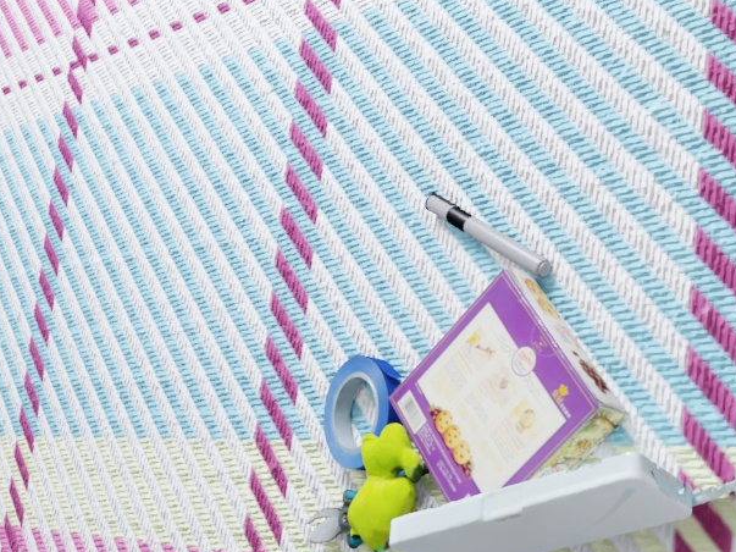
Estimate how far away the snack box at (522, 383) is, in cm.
82.4
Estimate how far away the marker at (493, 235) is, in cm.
87.7
